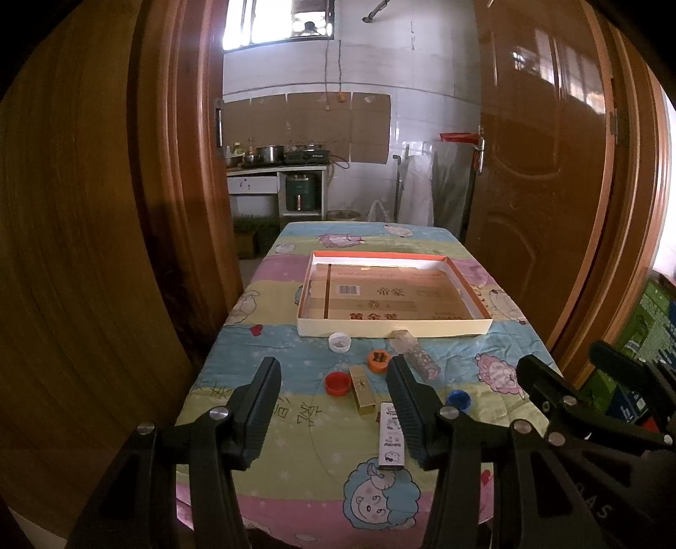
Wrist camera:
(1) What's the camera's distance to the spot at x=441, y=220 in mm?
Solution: about 1752 millimeters
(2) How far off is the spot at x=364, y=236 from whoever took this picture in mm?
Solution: about 706 millimeters
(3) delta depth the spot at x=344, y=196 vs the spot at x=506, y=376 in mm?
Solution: about 1884 millimeters
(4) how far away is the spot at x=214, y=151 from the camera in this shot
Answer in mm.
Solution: about 308 millimeters
